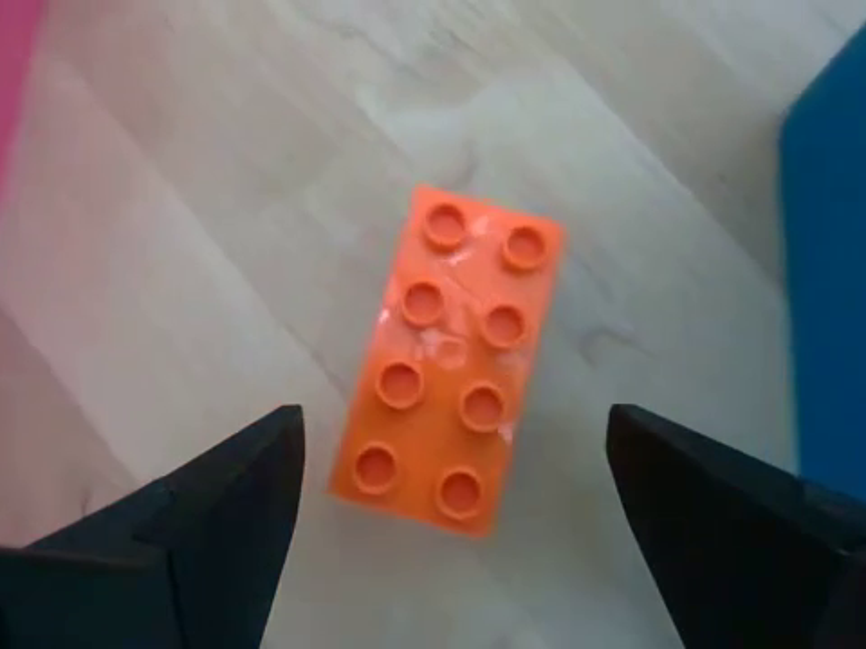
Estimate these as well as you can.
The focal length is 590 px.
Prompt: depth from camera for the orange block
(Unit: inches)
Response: 4 in

